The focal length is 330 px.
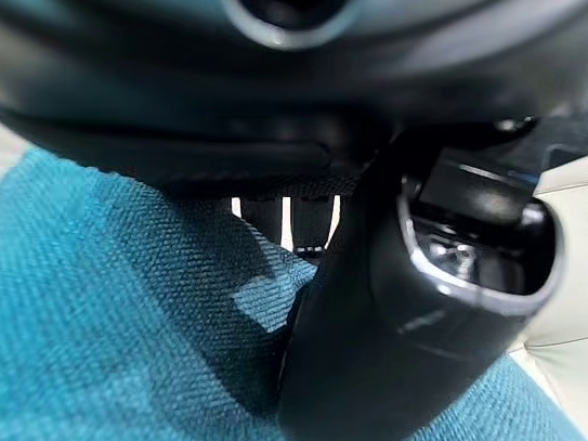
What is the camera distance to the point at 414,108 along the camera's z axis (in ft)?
0.197

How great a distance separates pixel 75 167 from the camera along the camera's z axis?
0.094m

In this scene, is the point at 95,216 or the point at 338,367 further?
the point at 95,216

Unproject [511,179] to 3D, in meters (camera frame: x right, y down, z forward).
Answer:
(0.040, -0.008, 0.062)

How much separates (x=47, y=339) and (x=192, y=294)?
0.035 m

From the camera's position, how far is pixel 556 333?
512 mm

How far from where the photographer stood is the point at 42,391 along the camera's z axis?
0.072m

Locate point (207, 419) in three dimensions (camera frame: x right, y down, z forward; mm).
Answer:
(-22, 50, 81)

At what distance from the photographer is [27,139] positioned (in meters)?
0.065

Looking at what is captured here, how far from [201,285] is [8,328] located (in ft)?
0.157

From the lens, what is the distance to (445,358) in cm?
6.1

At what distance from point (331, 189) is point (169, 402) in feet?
0.223

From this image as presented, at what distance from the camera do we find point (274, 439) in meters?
0.080

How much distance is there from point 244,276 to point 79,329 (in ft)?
0.141

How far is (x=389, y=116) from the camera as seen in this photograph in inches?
2.44

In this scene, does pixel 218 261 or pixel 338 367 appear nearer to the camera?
pixel 338 367

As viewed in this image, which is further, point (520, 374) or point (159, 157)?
point (520, 374)

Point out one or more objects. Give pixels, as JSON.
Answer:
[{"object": "blue fabric", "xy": [70, 361]}]
